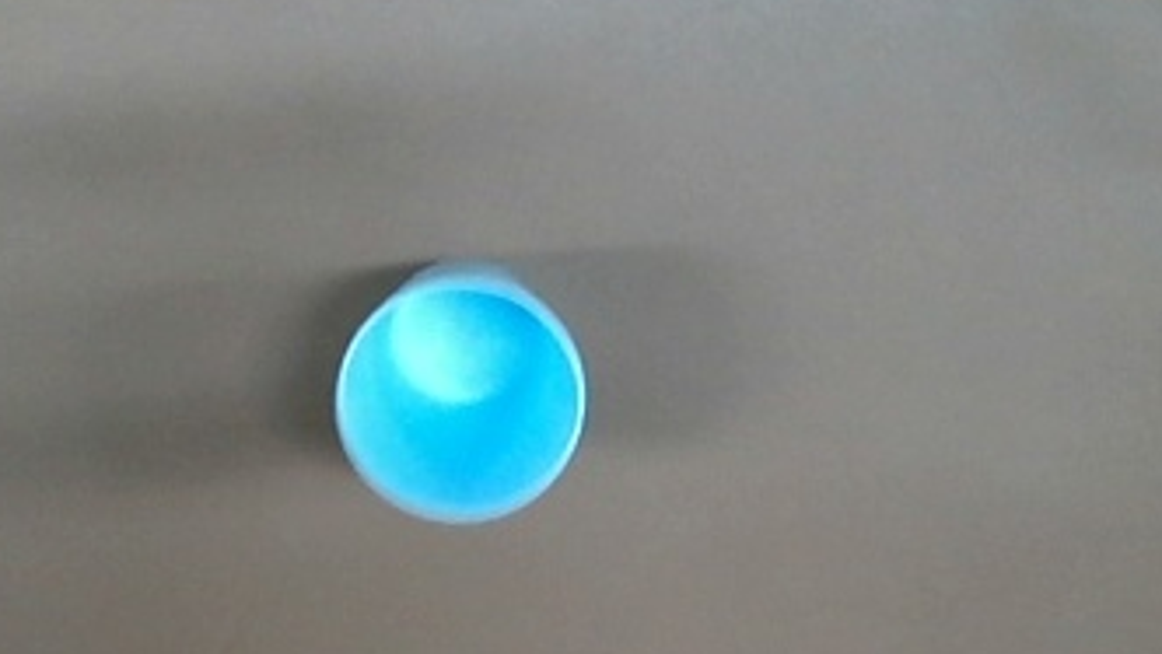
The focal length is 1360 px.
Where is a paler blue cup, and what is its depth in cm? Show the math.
Position in the image: (460, 379)
Edges: (372, 487), (548, 312)
Size in the image = √((548 - 372)² + (487 - 312)²) = 248 px
Actual size ≈ 8.7 cm
Depth = focal length × actual size / size in the image = 1360 × 8.7 / 248 = 47.7 cm
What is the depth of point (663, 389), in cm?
49.9
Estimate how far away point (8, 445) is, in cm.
51.0
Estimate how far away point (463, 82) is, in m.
0.47
